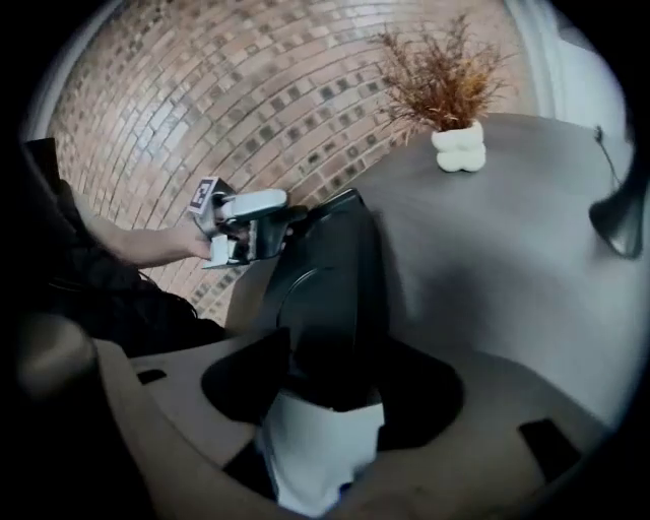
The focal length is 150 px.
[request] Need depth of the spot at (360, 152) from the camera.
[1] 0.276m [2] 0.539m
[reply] 2
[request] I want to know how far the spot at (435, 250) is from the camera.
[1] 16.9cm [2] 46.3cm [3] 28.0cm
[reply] 1
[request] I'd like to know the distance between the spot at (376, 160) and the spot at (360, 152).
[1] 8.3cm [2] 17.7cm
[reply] 1
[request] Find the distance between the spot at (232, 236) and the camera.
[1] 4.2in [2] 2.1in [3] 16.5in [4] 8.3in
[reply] 4
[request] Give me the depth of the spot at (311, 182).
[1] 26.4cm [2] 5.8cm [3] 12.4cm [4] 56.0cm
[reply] 4
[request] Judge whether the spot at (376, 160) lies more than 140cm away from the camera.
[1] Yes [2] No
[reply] 2
